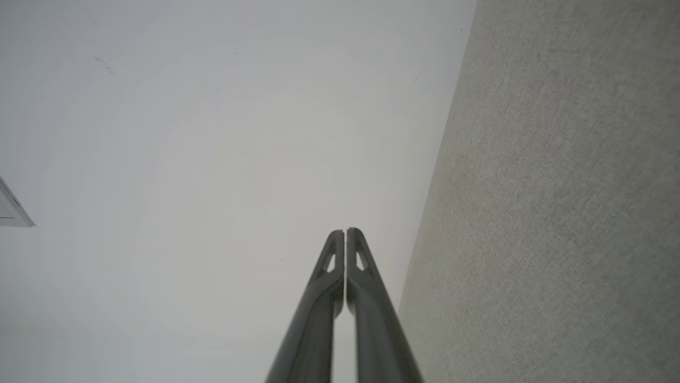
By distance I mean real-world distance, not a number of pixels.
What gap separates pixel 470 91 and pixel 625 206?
0.679 feet

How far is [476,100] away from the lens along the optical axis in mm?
276

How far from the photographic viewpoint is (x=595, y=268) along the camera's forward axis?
138 millimetres

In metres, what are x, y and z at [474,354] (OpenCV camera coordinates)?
(0.132, 0.159, 0.252)

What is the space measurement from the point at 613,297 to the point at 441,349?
10.03 inches

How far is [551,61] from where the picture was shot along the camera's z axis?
0.567 feet

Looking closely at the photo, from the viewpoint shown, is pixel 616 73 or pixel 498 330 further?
pixel 498 330

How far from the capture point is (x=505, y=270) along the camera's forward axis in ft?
0.692

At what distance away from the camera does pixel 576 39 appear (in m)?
0.153

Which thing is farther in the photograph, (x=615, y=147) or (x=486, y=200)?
(x=486, y=200)

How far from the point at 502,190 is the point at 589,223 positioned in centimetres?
8.0

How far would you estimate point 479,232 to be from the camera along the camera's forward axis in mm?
251

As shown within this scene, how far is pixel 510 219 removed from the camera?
20.7 cm

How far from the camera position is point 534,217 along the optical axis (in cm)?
18.3

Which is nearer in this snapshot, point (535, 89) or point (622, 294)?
point (622, 294)

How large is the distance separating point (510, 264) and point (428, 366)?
257 mm

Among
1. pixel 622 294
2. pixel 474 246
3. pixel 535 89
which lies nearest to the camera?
pixel 622 294

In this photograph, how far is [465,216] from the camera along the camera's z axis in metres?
0.282

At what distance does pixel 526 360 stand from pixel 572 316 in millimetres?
60

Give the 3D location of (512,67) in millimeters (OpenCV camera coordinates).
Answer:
(146, -105, 217)

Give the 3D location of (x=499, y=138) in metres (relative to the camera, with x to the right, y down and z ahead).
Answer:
(0.141, -0.047, 0.228)

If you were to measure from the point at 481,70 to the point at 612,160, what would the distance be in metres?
0.179

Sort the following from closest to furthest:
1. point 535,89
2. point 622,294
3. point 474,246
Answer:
point 622,294, point 535,89, point 474,246
